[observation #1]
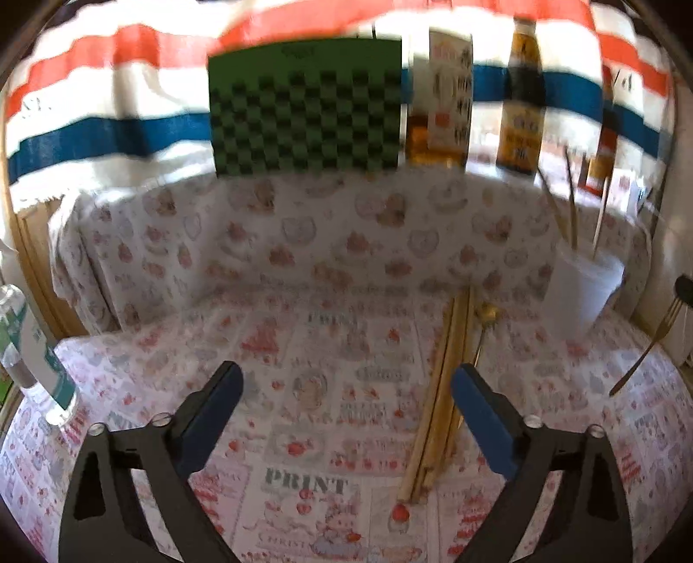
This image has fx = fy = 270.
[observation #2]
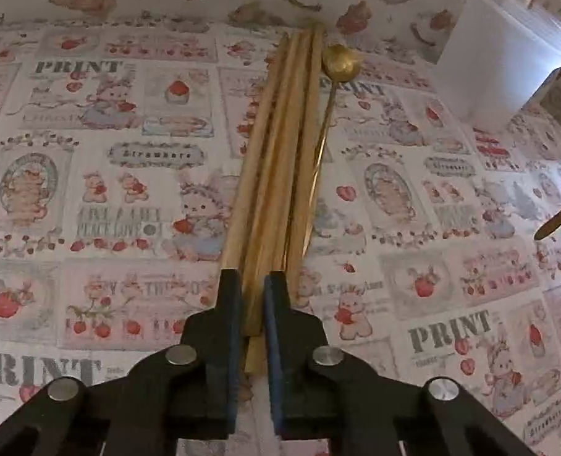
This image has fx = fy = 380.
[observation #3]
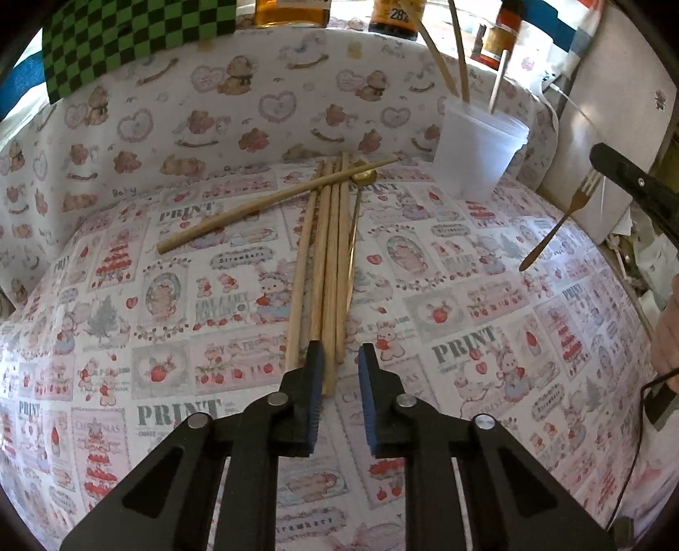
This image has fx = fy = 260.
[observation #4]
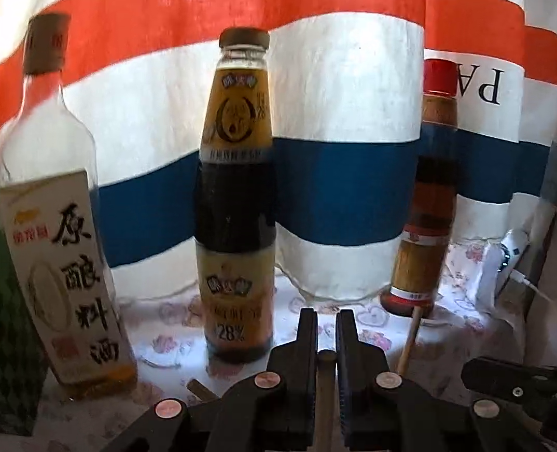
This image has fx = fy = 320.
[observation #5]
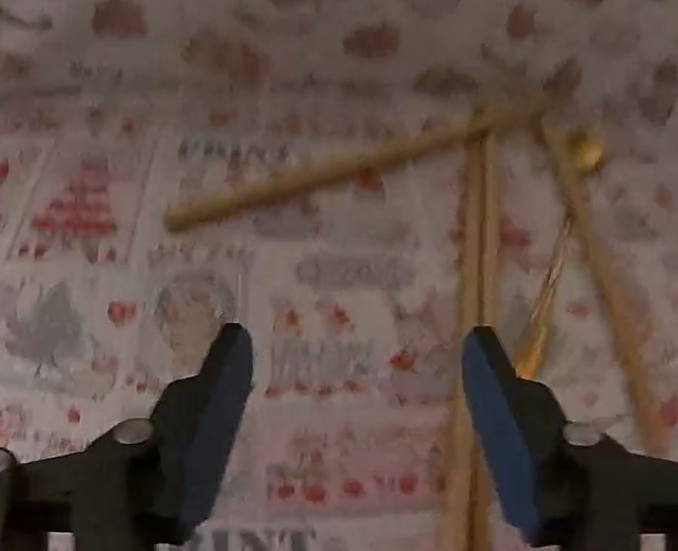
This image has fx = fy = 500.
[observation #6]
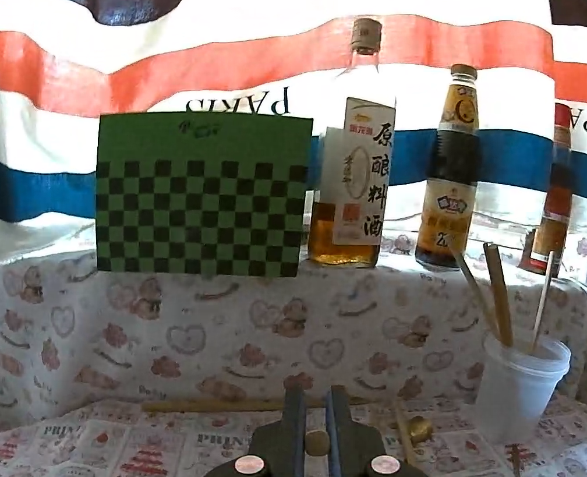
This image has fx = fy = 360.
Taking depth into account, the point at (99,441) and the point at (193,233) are 202 mm apart.
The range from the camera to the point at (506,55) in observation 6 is 319 mm.
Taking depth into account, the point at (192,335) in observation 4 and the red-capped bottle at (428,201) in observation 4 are 247 mm apart.
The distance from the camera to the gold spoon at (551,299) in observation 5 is 191 mm.
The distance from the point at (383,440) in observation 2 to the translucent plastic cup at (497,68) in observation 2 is 256 mm.
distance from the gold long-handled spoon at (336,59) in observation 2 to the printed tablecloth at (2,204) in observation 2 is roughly 217 mm
